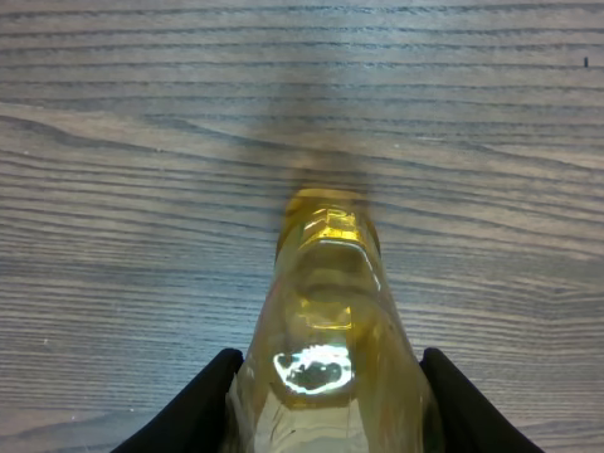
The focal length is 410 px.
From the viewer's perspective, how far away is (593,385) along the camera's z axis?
23.3 centimetres

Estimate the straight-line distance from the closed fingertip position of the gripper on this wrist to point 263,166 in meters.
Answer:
0.117

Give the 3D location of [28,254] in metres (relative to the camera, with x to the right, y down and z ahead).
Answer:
(-0.132, 0.014, 0.205)

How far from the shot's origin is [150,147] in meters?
0.189

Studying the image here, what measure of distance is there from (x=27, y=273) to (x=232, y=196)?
0.109 meters

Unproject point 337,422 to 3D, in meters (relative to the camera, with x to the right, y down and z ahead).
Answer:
(0.006, 0.032, 0.065)

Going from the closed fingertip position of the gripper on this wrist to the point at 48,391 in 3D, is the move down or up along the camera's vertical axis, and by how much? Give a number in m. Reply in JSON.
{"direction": "down", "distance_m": 0.057}

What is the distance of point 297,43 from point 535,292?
6.93 inches

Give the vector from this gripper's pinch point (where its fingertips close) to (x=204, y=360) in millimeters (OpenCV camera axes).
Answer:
(-58, 39, 130)

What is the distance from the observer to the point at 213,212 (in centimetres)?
19.8

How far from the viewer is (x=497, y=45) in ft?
0.572

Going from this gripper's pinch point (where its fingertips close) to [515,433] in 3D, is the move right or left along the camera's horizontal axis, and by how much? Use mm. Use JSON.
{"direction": "right", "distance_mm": 27}

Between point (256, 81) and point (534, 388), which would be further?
point (534, 388)

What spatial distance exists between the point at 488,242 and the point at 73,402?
242 millimetres

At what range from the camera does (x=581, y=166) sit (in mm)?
191

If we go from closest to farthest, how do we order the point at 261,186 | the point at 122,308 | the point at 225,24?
the point at 225,24 → the point at 261,186 → the point at 122,308

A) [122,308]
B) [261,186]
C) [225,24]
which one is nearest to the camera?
[225,24]

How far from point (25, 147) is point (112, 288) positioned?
0.075 meters

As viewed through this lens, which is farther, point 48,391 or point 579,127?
point 48,391

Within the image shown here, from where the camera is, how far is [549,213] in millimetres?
199

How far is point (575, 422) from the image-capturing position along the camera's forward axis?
0.242 metres

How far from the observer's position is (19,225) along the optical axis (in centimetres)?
20.0

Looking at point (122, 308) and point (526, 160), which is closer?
point (526, 160)

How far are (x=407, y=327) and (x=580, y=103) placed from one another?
13.9 cm

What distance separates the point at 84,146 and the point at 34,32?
0.048 meters

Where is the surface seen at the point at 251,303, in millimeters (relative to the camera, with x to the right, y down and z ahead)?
(-26, 40, 214)

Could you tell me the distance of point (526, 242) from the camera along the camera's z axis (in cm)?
20.4
